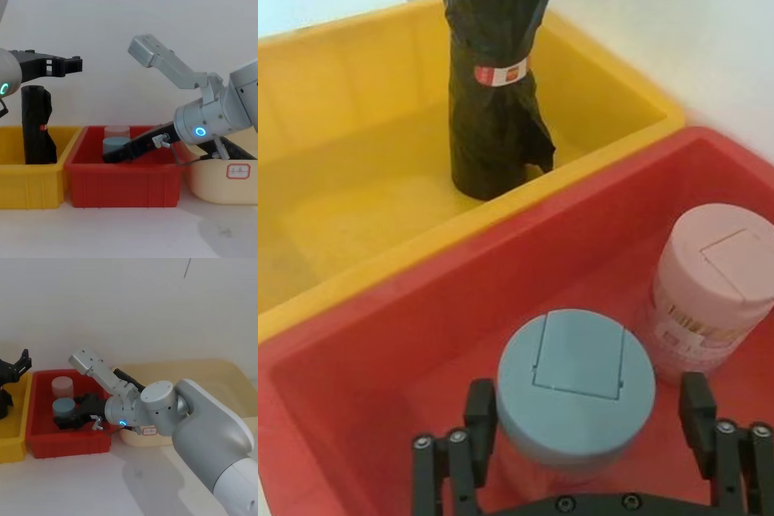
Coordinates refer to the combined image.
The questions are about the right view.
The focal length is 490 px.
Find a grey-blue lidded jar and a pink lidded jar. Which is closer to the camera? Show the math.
Grey-blue lidded jar: pixel (573, 392), depth ≈ 15.3 cm
Pink lidded jar: pixel (721, 287), depth ≈ 17.8 cm
Comparison: 15.3 < 17.8
Closer: grey-blue lidded jar
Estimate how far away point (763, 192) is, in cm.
23.7
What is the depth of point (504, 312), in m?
0.23
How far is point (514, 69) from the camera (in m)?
0.23
